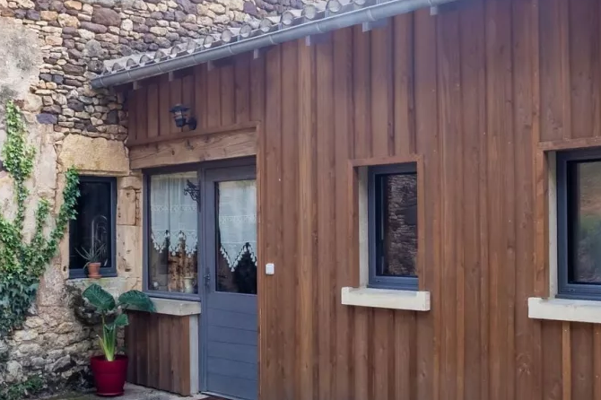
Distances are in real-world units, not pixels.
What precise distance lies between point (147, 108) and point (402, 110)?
3.24m

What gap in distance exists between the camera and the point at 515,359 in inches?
203

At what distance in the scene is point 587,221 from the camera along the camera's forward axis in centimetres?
501

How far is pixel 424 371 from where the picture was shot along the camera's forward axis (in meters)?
5.66

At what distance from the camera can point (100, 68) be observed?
807cm

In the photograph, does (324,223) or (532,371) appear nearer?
(532,371)

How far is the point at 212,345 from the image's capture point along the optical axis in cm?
757

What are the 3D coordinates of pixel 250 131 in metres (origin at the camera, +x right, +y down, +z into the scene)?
(-0.45, -0.62, 6.97)

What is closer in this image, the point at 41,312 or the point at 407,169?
the point at 407,169

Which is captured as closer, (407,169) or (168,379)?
(407,169)

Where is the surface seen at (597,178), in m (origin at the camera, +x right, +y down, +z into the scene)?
(1.84, -0.14, 4.96)

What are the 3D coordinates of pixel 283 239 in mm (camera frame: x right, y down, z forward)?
(-155, 331, 6690)

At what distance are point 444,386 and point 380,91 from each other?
217cm

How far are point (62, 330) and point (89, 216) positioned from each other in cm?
120

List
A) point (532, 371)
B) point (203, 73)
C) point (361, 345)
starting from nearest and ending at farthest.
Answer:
point (532, 371)
point (361, 345)
point (203, 73)

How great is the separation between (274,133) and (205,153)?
1.00 metres

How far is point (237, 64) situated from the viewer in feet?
23.1

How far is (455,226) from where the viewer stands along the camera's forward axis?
5.50 meters

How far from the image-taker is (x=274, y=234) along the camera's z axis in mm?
6774

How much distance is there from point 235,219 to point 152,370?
1885mm

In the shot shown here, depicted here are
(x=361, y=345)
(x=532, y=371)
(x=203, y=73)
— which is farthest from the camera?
(x=203, y=73)

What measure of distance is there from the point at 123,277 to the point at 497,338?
437cm

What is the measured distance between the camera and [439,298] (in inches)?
220
